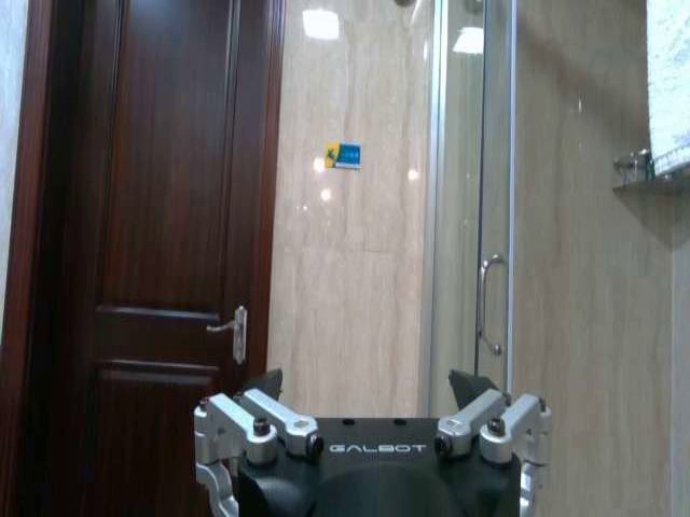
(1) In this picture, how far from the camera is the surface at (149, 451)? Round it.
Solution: About 1.20 m
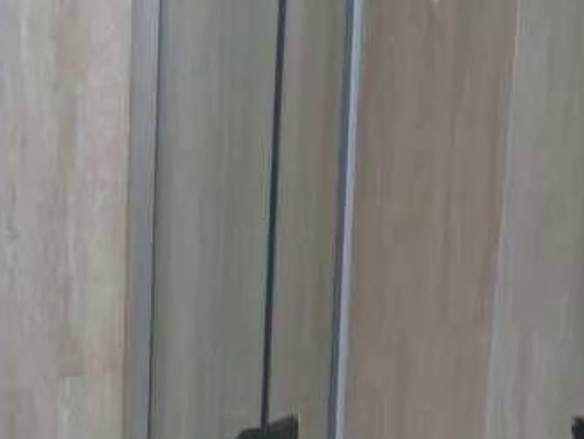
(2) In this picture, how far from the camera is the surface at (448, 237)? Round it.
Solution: About 1.25 m
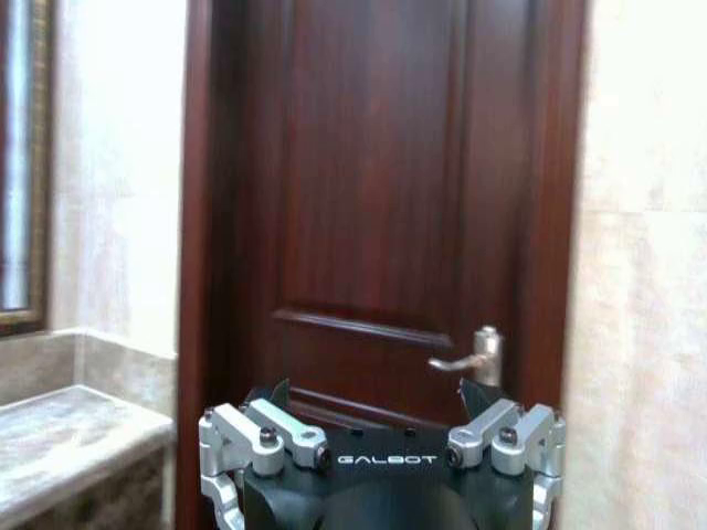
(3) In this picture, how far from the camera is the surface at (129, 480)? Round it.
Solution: About 0.79 m
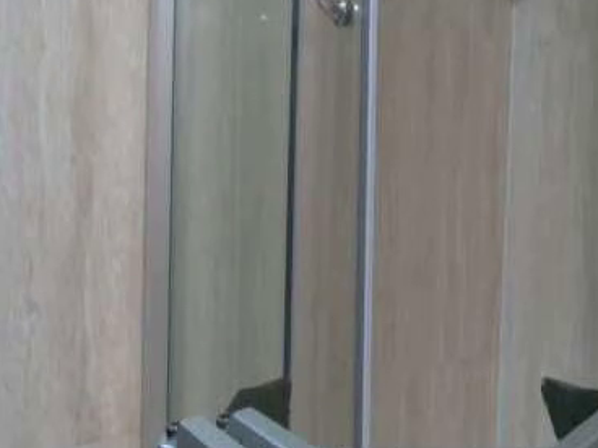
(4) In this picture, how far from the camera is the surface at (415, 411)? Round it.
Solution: About 1.14 m
